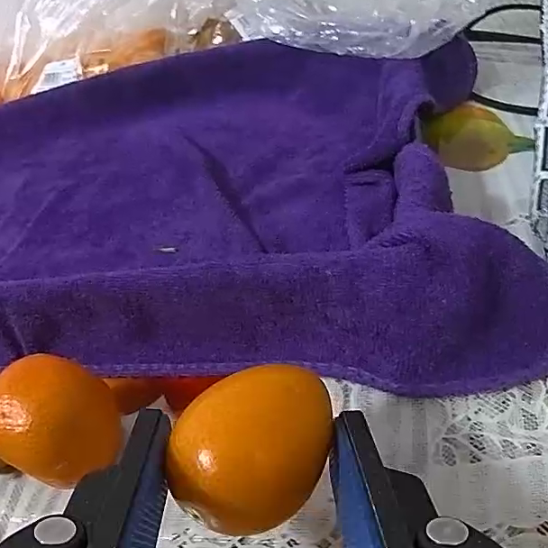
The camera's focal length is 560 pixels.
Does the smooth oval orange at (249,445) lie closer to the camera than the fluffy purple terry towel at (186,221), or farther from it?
closer
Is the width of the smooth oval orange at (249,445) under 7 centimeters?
yes
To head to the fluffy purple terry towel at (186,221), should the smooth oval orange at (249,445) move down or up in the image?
up
